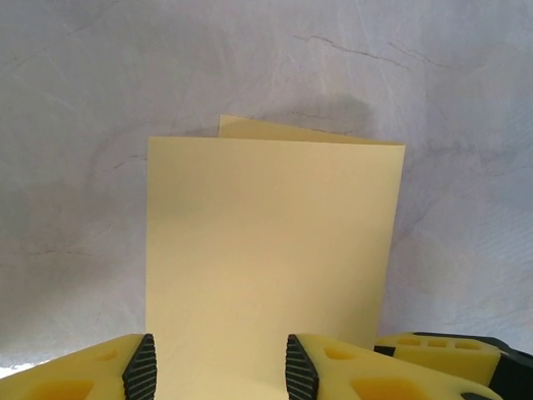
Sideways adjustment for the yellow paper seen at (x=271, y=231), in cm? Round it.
right: 2 cm

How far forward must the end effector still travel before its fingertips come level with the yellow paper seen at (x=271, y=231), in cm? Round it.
5 cm

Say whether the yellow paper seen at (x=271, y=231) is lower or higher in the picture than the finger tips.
higher

